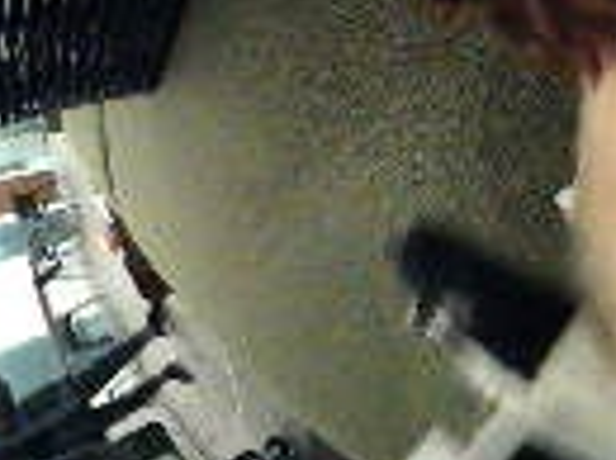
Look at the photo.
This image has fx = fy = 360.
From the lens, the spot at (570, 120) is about 2.8 inches away.
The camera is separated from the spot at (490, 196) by 3.7 inches.
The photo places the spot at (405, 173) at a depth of 4.5 inches.
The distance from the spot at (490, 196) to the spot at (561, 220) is 0.9 inches.
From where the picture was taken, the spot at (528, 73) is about 2.9 inches away.
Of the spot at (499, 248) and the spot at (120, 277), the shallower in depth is the spot at (499, 248).
